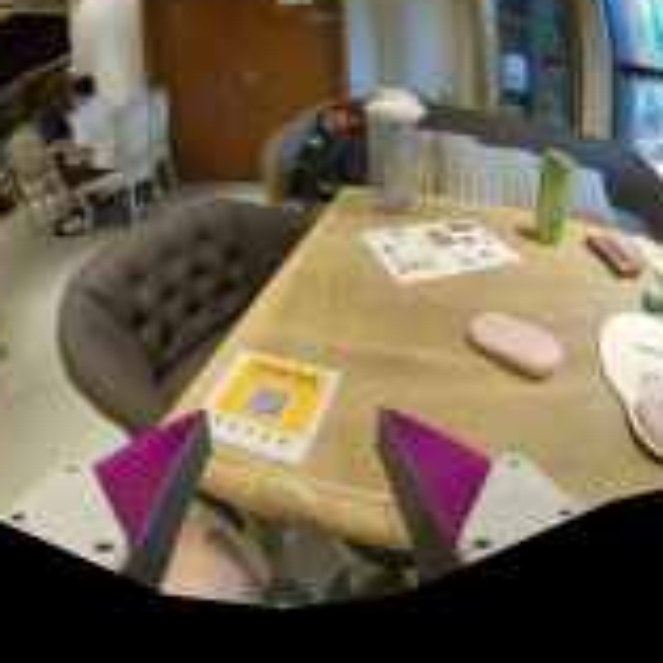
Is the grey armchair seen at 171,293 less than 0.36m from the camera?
no
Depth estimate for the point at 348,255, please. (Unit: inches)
about 19.7in
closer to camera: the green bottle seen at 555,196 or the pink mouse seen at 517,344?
the pink mouse
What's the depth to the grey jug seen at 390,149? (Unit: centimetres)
about 52.8cm
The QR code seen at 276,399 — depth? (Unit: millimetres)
about 309mm
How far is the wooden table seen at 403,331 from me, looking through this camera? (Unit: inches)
about 14.8in
